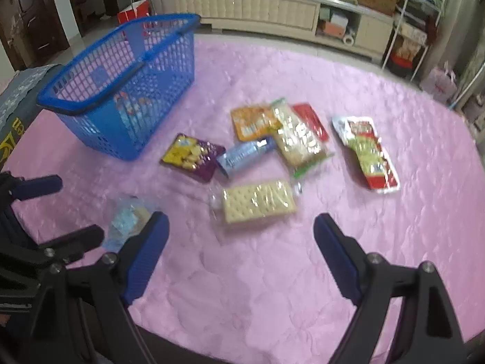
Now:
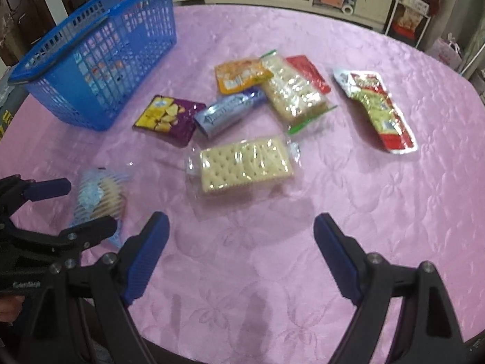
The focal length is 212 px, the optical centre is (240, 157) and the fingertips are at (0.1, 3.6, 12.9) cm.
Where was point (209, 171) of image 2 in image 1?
[231, 207]
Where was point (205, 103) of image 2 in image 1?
[224, 146]
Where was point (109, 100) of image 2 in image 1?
[138, 135]
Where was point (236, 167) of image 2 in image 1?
[252, 204]
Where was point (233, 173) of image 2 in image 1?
[249, 209]
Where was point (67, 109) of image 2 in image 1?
[98, 138]
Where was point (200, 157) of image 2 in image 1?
[224, 195]
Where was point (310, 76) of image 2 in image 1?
[312, 124]
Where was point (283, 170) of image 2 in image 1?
[288, 206]
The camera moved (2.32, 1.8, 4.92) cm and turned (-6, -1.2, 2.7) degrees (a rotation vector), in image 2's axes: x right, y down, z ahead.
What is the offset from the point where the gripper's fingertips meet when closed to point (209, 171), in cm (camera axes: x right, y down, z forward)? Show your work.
Same point in image 1: (231, 207)
Lens distortion: small
With the camera's turn undone = (231, 207) rotated by (6, 1.2, -2.7) degrees = (237, 184)
Disparity in x = 237 − 209 = 28 px
Pixels from centre = 237 − 240 = -3 px
Depth = (focal length × move right − pixels from centre × move ahead) ÷ disparity = (212 × 2.32 − (-3) × 4.92) ÷ 28 = (491.84 − (-14.76)) ÷ 28 = 506.6 ÷ 28 = 18.1 cm
Right of the camera = (x − centre x) × depth ÷ focal length = (209 − 240) × 18.1 ÷ 212 = -2.6 cm
Down from the camera = (y − centre y) × depth ÷ focal length = (171 − 157) × 18.1 ÷ 212 = 1.2 cm
Offset = (right, down, depth) − fingertips = (-2.6, 1.2, 18.1) − (0.1, 3.6, 12.9) = (-2.7, -2.4, 5.2) cm
Between the fingers? no
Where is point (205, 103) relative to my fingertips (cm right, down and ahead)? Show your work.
Same point in image 1: (224, 146)
Lens distortion: too large to triangulate
Depth by eye ≈ 24.4 cm
Right of the camera ≈ -4.2 cm
Down from the camera ≈ -6.5 cm
Offset = (right, down, depth) − fingertips = (-4.2, -6.5, 24.4) − (0.1, 3.6, 12.9) = (-4.3, -10.1, 11.5) cm
Between the fingers? no
